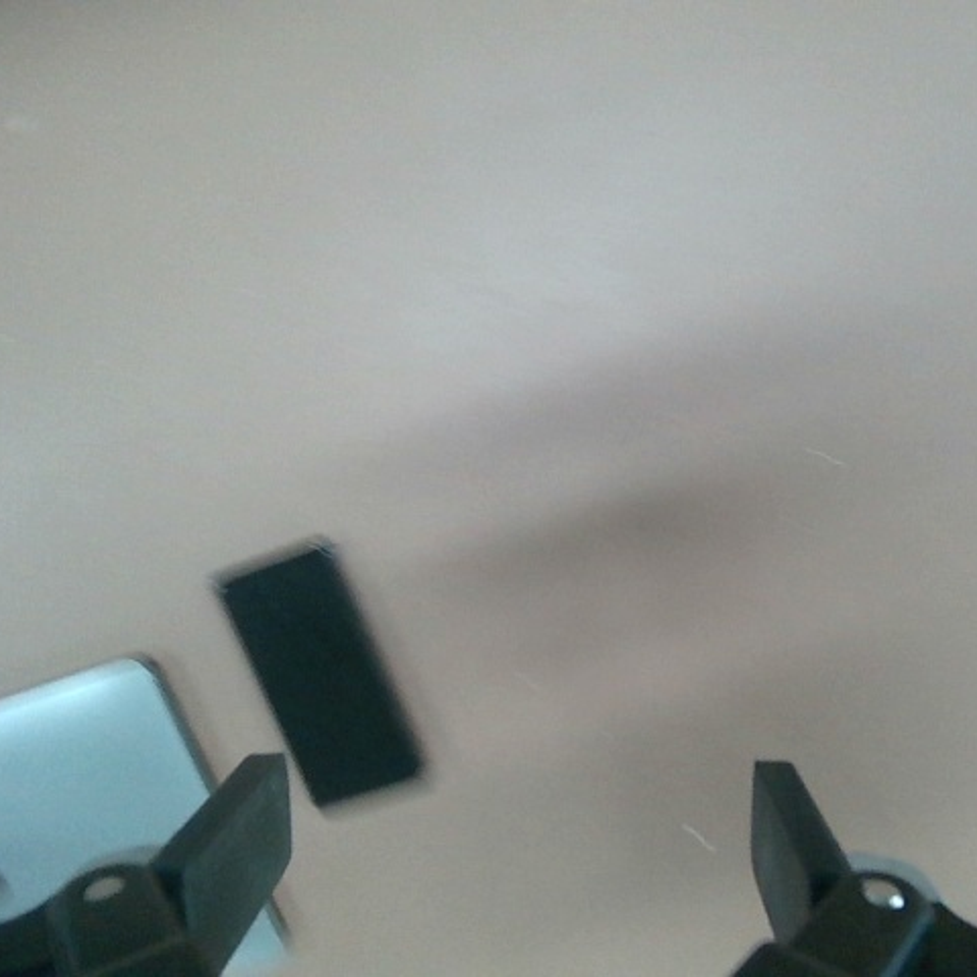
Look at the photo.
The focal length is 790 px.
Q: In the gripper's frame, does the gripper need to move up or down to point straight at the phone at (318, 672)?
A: down
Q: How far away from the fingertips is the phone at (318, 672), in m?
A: 0.337
